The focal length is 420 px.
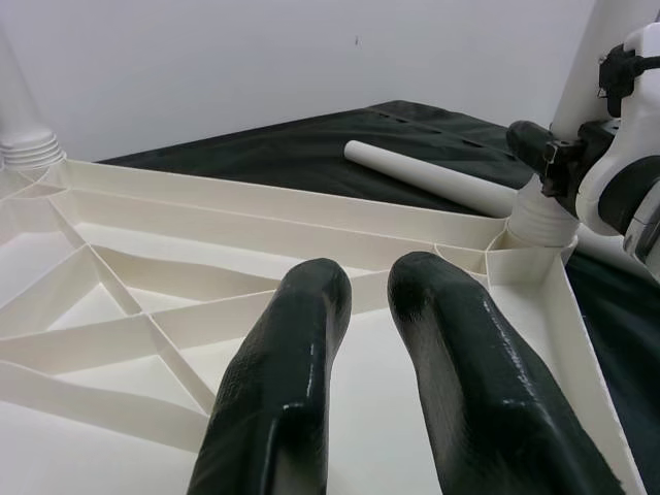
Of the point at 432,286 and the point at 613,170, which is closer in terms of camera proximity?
the point at 432,286

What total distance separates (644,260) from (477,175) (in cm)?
28.7

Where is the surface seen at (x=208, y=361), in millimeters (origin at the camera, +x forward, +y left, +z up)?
(219, 65, -60)

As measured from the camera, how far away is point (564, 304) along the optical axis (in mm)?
258

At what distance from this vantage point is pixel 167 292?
0.27 m

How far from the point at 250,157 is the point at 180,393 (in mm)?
357

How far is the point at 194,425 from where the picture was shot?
182 mm

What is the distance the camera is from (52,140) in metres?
0.37

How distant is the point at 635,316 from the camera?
0.924 ft

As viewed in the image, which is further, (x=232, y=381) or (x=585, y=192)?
(x=585, y=192)

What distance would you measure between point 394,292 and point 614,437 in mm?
148

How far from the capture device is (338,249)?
0.991 ft

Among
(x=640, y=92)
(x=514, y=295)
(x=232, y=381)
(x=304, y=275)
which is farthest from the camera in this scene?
(x=514, y=295)

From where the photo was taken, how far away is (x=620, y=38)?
22.0 cm

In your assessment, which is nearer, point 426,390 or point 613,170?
point 426,390

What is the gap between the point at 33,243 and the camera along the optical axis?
1.034ft

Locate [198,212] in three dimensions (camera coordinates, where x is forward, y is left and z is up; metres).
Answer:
(0.321, 0.103, 0.025)

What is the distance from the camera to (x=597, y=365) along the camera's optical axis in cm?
20.7

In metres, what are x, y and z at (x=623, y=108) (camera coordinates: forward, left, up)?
(0.212, -0.148, 0.070)

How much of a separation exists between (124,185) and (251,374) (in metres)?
0.34

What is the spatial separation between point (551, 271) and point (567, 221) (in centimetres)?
3.7

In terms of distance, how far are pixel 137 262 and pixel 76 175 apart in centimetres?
14.7

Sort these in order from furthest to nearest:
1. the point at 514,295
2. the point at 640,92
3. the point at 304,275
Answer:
the point at 514,295 → the point at 640,92 → the point at 304,275
